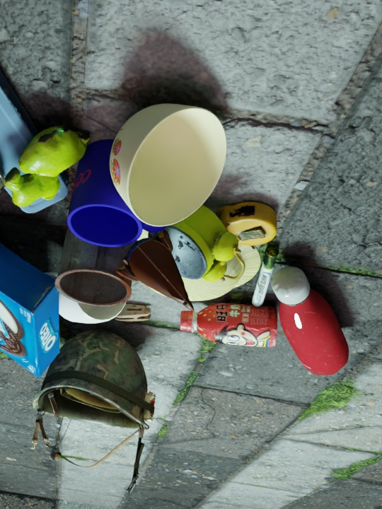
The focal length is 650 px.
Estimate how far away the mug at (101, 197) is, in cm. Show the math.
Edges: (87, 146), (140, 237)
Physical size ~ 11.2 cm
Size in the image = sqrt((140 - 87)**2 + (237 - 146)**2) = 105 px
Depth = focal length * physical size / size in the image = 650 * 11.2 / 105 = 69.3 cm
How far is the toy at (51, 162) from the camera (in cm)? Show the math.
Edges: (70, 129), (16, 206)
Physical size ~ 9.7 cm
Size in the image = sqrt((70 - 16)**2 + (206 - 129)**2) = 94 px
Depth = focal length * physical size / size in the image = 650 * 9.7 / 94 = 67.1 cm
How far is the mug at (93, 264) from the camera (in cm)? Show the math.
Edges: (55, 281), (130, 281)
Physical size ~ 9.2 cm
Size in the image = 130 - 55 = 75 px
Depth = focal length * physical size / size in the image = 650 * 9.2 / 75 = 79.7 cm
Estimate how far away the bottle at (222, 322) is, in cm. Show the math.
Edges: (180, 319), (277, 327)
Physical size ~ 14.3 cm
Size in the image = sqrt((277 - 180)**2 + (327 - 319)**2) = 97 px
Depth = focal length * physical size / size in the image = 650 * 14.3 / 97 = 95.8 cm
